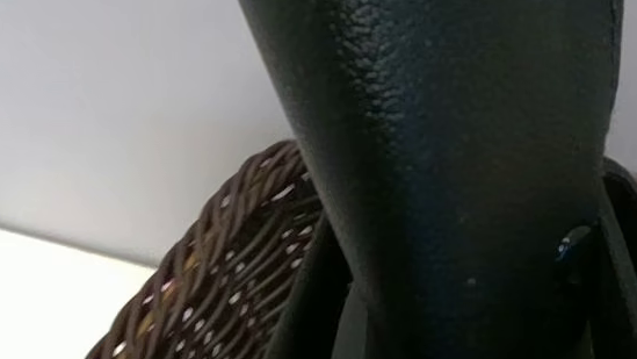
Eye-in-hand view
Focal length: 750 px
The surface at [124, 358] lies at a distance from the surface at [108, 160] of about 15.4 cm.
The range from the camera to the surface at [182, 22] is 26.5 cm.
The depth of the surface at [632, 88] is 20.1 cm.
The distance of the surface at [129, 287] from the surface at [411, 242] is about 31.9 cm.
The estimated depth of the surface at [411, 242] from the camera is 7.2 cm.
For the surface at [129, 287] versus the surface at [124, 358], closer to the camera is the surface at [124, 358].
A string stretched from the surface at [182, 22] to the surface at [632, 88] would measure 15.1 cm.
